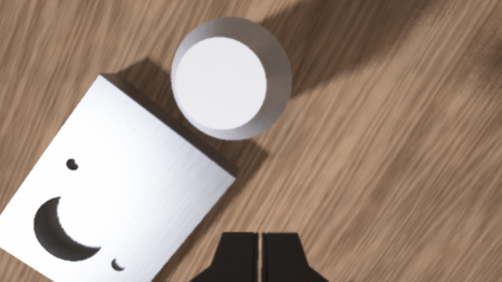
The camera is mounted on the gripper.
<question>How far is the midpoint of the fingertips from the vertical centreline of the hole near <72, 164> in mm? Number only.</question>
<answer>117</answer>
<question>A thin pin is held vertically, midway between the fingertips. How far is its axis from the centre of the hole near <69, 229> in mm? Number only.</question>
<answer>132</answer>
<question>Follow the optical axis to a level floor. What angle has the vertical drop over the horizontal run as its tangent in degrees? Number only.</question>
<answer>79</answer>
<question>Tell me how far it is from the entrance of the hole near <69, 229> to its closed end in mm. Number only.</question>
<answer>14</answer>
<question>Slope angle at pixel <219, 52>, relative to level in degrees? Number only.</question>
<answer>0</answer>
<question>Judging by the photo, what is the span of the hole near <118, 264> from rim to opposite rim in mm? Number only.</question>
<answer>10</answer>
